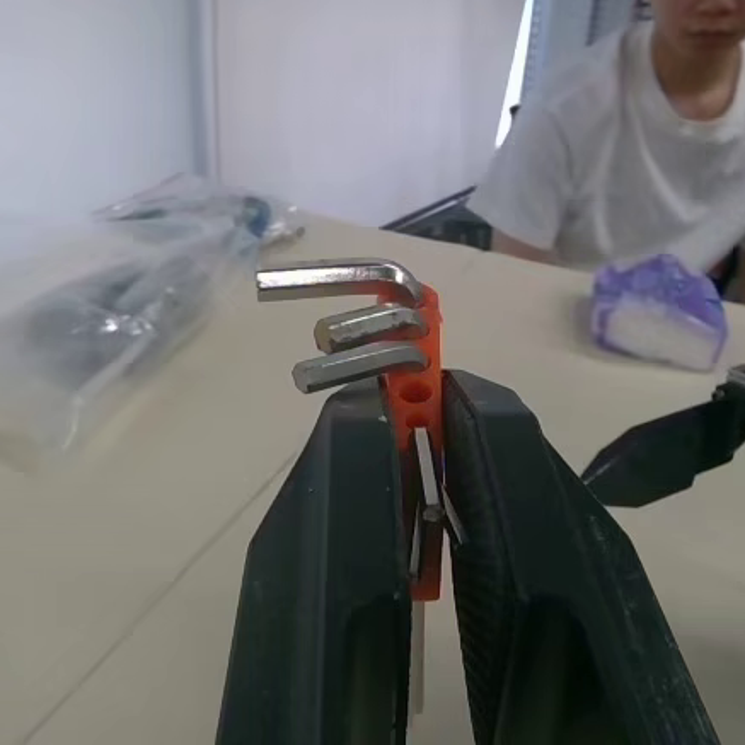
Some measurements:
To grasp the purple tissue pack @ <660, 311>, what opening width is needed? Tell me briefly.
10.6 cm or so.
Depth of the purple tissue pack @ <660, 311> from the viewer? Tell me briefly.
Roughly 54.1 cm.
